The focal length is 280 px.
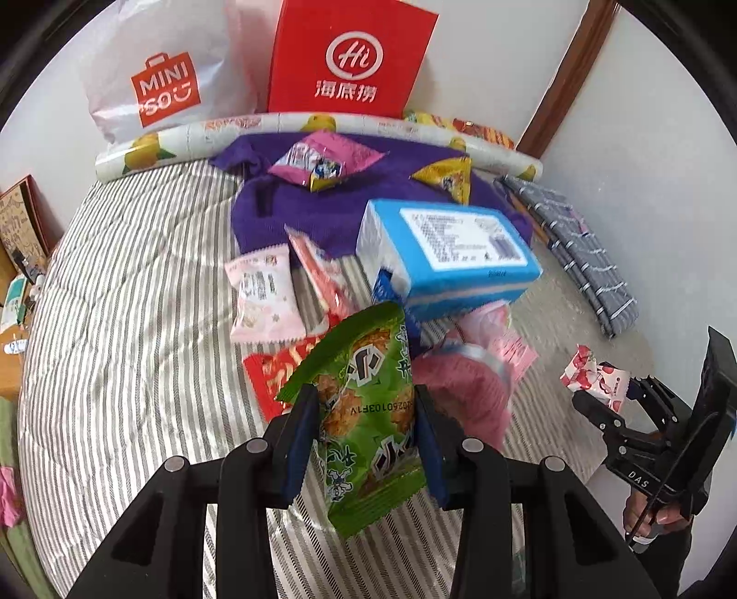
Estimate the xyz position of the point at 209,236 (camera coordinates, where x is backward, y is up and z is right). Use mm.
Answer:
(-232, 78, -145)

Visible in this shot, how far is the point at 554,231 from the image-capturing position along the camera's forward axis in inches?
14.39

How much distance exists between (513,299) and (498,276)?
7.3 centimetres

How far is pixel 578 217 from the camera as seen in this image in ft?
1.494

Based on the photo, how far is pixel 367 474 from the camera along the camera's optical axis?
9.3cm

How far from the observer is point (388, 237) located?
193 millimetres

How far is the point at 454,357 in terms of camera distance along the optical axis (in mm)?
165

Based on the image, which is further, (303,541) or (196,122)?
(196,122)

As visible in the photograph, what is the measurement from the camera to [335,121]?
32.5cm

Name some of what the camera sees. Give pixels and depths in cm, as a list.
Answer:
- green snack packet (365, 414): 9.8 cm
- blue box (446, 249): 19.9 cm
- striped bed cover (130, 322): 16.8 cm
- red packet (271, 373): 16.4 cm

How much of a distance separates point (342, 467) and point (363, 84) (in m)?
0.476

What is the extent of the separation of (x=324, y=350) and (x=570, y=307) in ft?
1.172

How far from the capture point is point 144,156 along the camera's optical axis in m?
0.240

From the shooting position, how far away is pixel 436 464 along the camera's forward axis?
7.2 centimetres

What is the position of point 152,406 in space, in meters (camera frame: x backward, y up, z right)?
(-0.143, -0.058, -0.140)

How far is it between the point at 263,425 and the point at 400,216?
17.7 cm

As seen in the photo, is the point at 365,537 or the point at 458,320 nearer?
the point at 365,537

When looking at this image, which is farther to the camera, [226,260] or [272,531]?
[226,260]
